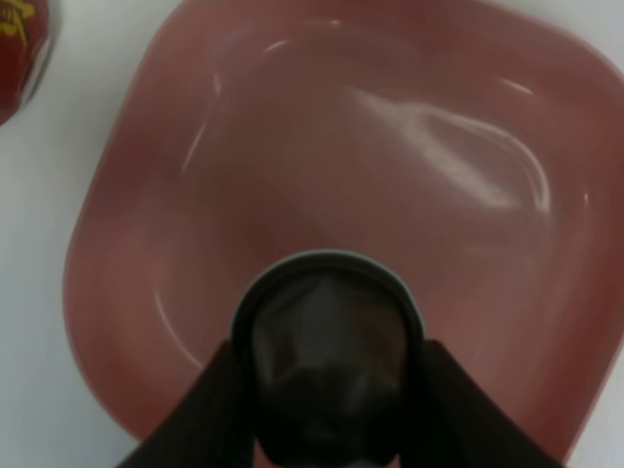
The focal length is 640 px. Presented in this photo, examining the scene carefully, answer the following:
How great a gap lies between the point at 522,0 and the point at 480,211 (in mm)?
55

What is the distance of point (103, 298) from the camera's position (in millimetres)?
182

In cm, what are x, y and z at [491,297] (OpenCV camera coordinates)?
(4.6, 1.6, 16.7)

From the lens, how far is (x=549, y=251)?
0.164 meters

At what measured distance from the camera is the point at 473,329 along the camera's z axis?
0.168m

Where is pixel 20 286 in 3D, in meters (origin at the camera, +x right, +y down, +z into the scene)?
(-0.084, 0.015, 0.189)

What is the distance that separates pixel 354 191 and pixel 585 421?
0.092 meters

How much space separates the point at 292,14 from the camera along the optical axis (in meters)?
0.173

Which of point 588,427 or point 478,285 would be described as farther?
point 478,285

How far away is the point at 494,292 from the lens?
0.167 meters

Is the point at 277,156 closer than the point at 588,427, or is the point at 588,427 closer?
the point at 588,427

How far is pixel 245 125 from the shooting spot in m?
0.177

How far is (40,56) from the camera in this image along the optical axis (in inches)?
7.31

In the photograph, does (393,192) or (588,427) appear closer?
(588,427)

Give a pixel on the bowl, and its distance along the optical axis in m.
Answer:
(118, 228), 0.182 m

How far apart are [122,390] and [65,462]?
0.84 inches

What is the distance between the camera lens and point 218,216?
17.9 cm

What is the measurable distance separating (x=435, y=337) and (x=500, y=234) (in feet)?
0.103
